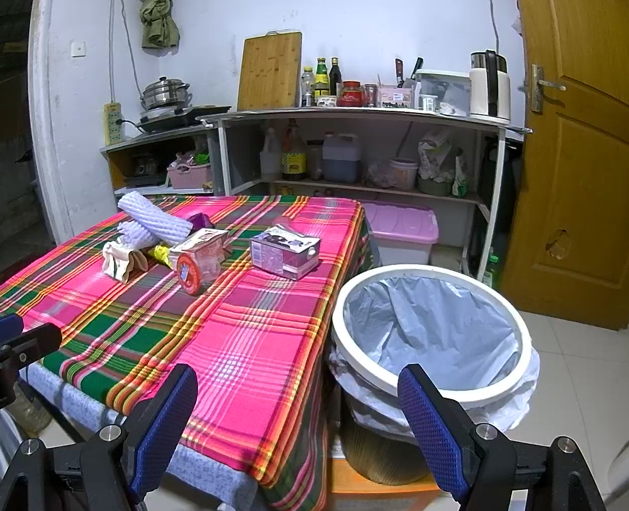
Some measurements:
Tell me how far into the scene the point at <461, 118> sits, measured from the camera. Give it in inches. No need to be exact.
32 in
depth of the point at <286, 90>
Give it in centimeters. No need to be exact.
133 cm
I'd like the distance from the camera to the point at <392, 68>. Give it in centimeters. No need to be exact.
120 cm
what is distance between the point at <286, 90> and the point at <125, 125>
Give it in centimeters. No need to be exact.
89 cm
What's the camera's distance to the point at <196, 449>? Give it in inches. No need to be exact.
6 in
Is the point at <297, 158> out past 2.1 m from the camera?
no
